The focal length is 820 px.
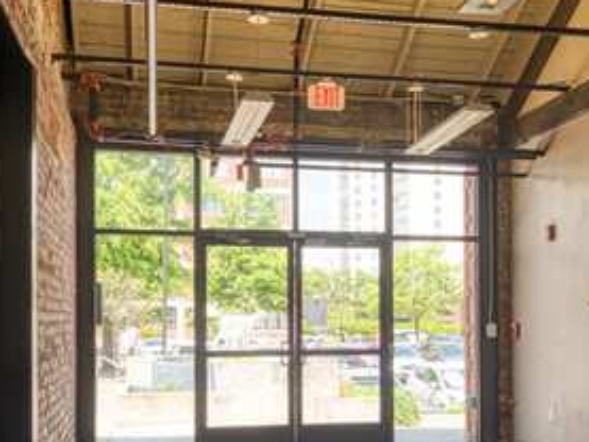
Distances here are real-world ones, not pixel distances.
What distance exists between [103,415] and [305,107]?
374 centimetres

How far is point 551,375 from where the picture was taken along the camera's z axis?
7.83 m

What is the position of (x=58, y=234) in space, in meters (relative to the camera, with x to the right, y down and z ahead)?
(-1.82, 0.11, 6.34)

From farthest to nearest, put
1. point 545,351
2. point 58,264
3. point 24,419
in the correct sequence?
point 545,351, point 58,264, point 24,419

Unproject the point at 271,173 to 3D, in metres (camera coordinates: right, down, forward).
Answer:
(-0.24, -0.48, 8.49)

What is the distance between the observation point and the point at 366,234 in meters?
8.65

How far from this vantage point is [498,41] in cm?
818

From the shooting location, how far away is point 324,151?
334 inches

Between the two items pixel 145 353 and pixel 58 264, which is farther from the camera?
pixel 145 353

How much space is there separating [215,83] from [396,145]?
201 centimetres

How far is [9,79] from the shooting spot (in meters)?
4.83

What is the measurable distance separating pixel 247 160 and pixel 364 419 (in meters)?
2.96

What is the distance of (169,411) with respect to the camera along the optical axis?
26.6ft

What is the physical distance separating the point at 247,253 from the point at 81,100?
2.19 m

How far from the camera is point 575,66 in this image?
25.0ft

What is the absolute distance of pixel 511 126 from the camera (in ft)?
29.1

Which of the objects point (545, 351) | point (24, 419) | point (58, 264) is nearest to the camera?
point (24, 419)

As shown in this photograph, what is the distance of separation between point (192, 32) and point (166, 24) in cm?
26

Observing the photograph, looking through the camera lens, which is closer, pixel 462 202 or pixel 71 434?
pixel 71 434

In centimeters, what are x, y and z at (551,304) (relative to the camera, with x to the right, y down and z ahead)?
(252, 83, 790)

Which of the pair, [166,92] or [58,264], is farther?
[166,92]

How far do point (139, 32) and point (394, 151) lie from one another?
2.82 m

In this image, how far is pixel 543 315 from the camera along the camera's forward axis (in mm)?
8058
